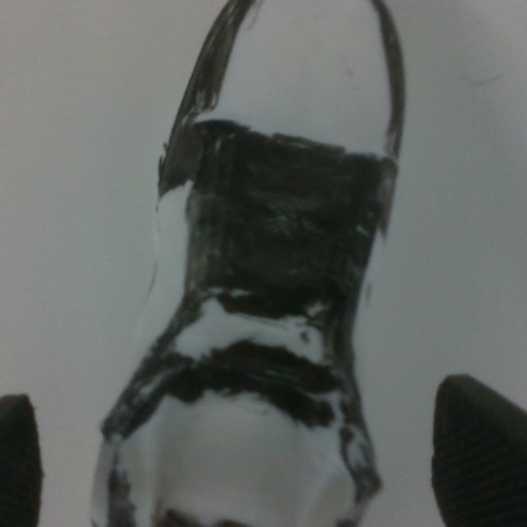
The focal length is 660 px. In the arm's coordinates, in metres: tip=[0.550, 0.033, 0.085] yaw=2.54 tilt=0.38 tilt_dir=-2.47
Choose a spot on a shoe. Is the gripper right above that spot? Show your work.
Shoe: at (267, 278)
Going straight down, the gripper lands at: (244, 436)
Offset right in the picture ≈ 0.007 m
Offset up in the picture ≈ 0.028 m
Picture right, in the arm's axes = (cos(yaw), sin(yaw)) = (cos(2.54), sin(2.54)) = (-0.824, 0.566)
Picture up, in the arm's axes = (-sin(yaw), cos(yaw)) = (-0.566, -0.824)
Move = offset right × picture right + offset up × picture up = 0.007 × (-0.824, 0.566) + 0.028 × (-0.566, -0.824) = (-0.022, -0.019) m
Target = tip + move = (0.550, 0.033) + (-0.022, -0.019) = (0.528, 0.014) m
Length of the move = √((-0.022)² + (-0.019)²) = 0.029 m
Lined up (within 0.02 m)? 0.029 ≥ 0.02, so no
